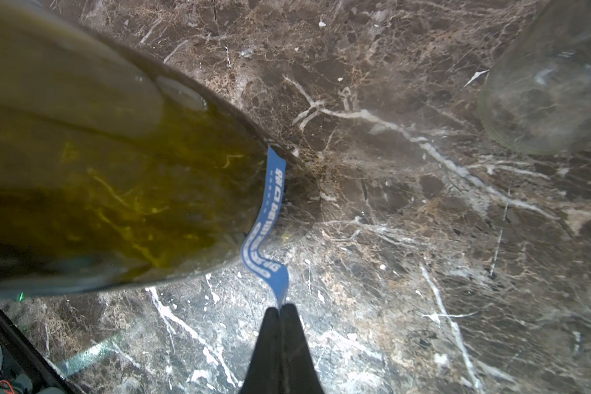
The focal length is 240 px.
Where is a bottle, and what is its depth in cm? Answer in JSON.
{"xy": [550, 98], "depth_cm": 16.5}
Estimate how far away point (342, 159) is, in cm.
21.0
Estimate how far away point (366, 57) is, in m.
0.21
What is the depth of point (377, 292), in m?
0.19
